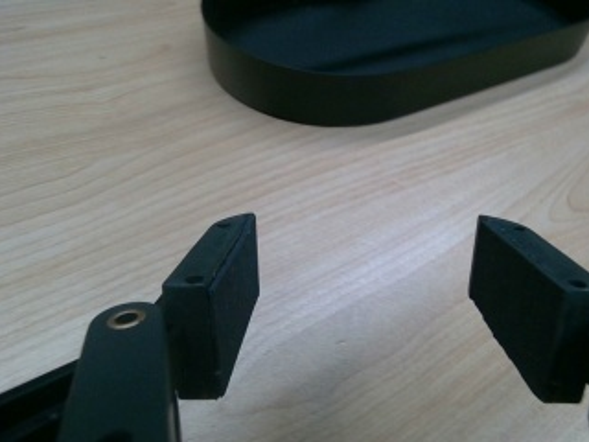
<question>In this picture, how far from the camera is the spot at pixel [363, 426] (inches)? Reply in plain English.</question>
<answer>4.7 inches, roughly.</answer>
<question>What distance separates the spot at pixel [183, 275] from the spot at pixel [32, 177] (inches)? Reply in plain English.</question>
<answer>I'd say 5.9 inches.</answer>
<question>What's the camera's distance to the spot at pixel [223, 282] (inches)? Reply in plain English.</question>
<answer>Depth: 3.0 inches.</answer>
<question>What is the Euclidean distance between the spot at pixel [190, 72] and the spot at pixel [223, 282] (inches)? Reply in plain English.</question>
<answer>Approximately 7.9 inches.</answer>
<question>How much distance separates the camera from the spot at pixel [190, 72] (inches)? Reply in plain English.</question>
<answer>I'd say 9.6 inches.</answer>
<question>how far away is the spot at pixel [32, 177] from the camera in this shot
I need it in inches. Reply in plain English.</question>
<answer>The depth is 7.3 inches.</answer>
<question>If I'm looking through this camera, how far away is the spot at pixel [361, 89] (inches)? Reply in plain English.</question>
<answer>Its depth is about 7.8 inches.</answer>
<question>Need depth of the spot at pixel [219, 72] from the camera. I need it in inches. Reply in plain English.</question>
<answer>Roughly 8.9 inches from the viewpoint.</answer>
